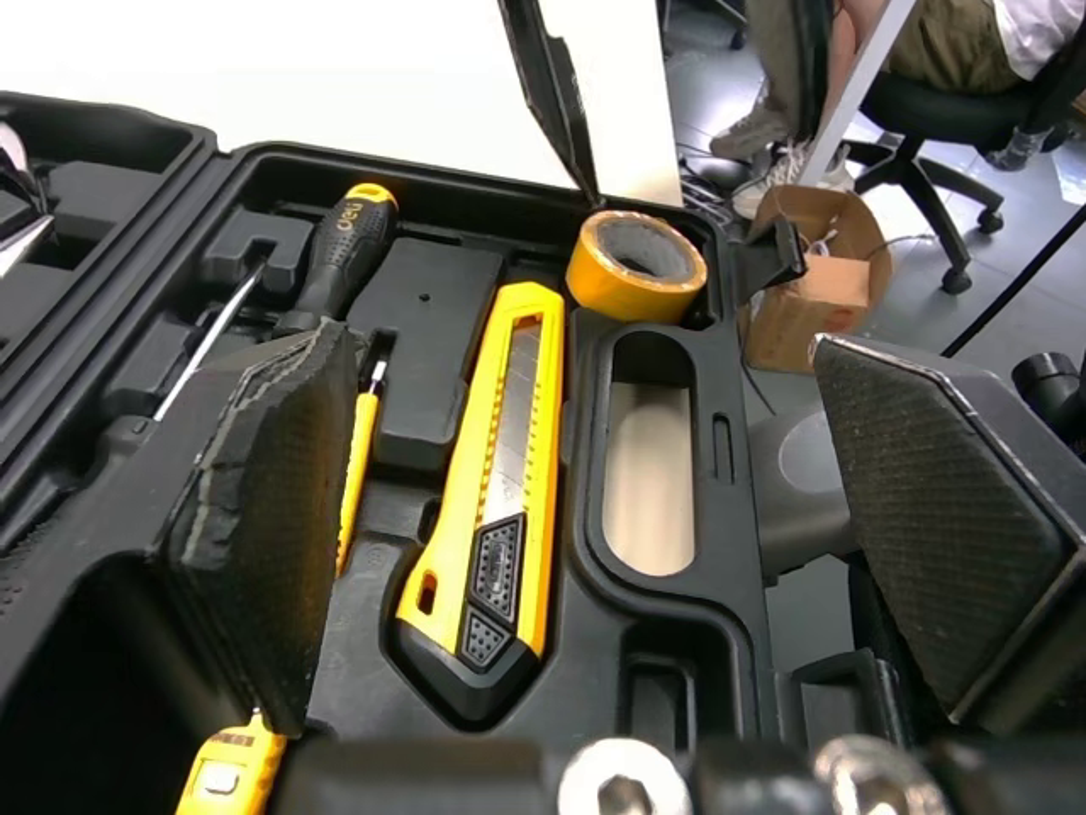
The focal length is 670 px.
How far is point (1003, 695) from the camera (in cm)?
6.4
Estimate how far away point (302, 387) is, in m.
0.072
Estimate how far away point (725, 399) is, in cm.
20.2
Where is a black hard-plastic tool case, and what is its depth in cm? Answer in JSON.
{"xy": [657, 661], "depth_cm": 16.3}
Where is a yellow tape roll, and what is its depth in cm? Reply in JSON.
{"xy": [635, 270], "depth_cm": 23.8}
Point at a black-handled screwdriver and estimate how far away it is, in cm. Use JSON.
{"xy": [352, 238], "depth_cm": 22.8}
